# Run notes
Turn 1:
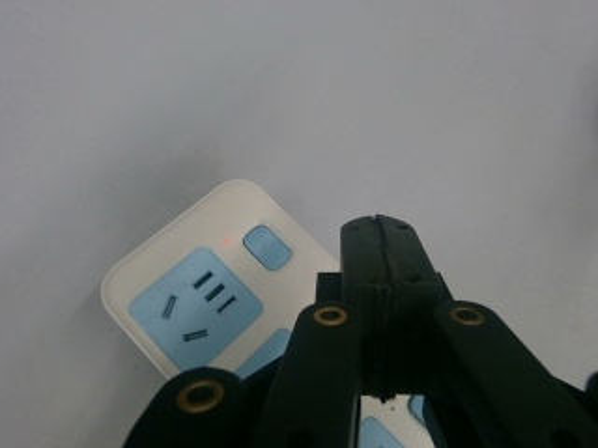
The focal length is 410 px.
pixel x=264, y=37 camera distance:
9.2 in.
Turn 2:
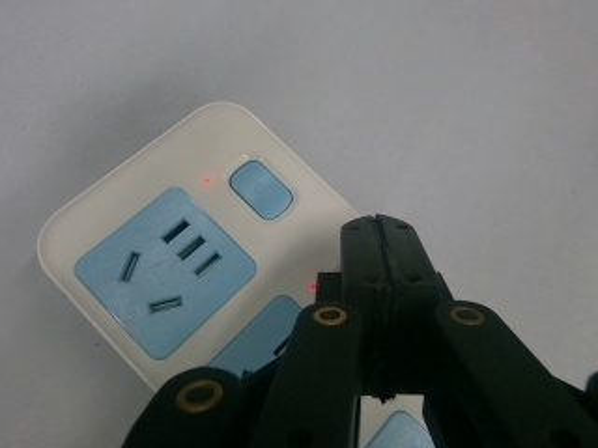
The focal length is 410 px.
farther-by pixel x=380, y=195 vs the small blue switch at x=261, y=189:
1.4 in.
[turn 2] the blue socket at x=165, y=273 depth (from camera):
4.2 in.
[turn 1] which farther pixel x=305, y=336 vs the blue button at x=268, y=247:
The blue button at x=268, y=247.
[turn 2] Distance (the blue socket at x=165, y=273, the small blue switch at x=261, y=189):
1.3 in.
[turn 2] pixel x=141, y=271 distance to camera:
4.2 in.
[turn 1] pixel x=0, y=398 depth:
6.2 in.
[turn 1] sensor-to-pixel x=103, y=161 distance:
7.7 in.
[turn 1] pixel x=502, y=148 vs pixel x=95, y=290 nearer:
Pixel x=95, y=290.
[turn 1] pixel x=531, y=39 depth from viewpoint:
10.0 in.
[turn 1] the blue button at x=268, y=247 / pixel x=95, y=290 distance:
3.0 in.
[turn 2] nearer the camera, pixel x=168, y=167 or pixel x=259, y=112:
Pixel x=168, y=167.
